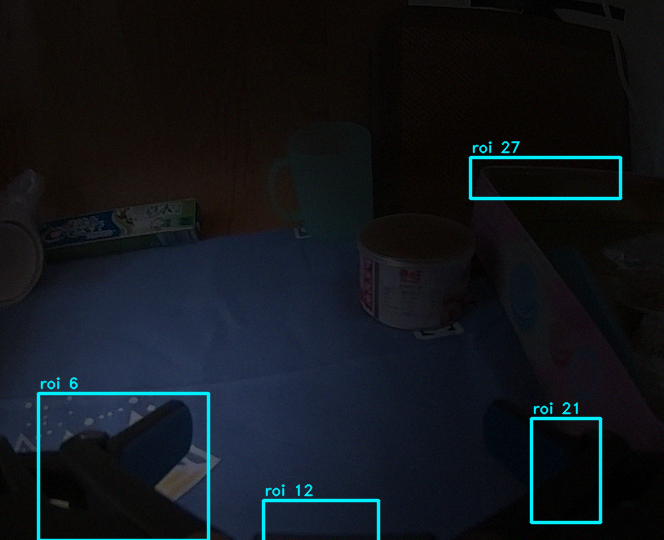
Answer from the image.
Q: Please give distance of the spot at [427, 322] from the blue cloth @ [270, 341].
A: About 0.113 m apart.
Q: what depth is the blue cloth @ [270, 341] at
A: Roughly 0.324 m from the viewpoint.
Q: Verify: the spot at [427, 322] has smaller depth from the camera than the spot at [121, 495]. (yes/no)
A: No
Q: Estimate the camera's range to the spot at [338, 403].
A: That's 0.271 m.
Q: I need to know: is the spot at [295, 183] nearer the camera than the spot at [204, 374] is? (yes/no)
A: No
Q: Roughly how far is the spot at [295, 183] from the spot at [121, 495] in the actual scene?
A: They're about 0.405 m apart.
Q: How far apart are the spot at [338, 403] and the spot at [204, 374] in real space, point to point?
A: That's roughly 0.093 m.
